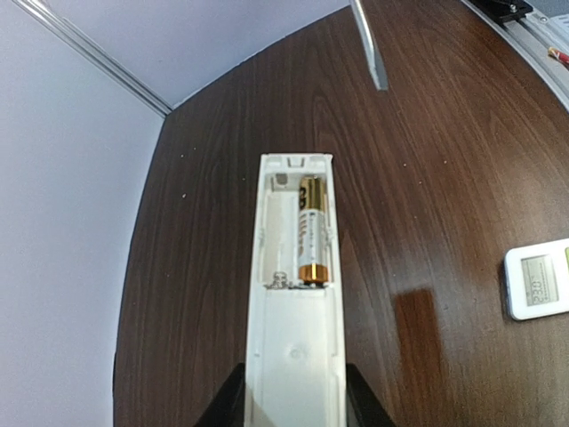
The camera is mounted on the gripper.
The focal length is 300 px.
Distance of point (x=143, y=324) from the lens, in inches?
16 inches
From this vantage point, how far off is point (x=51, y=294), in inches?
15 inches
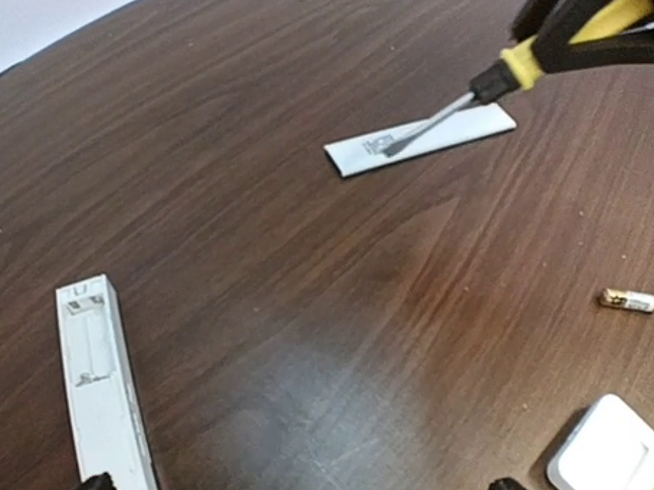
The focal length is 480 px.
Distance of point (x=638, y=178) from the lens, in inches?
13 inches
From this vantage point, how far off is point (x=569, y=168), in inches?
13 inches
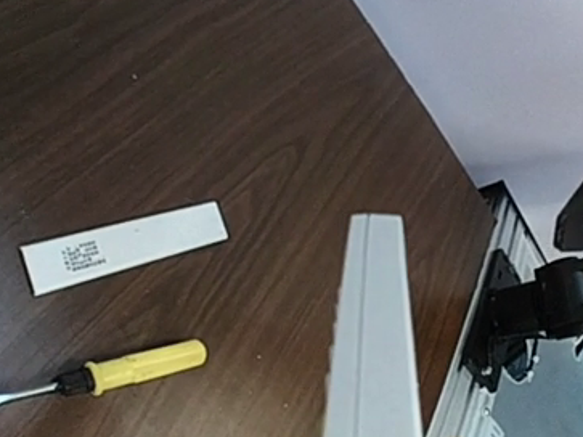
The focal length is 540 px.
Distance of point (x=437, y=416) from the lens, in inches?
20 inches
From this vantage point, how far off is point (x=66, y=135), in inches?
13 inches
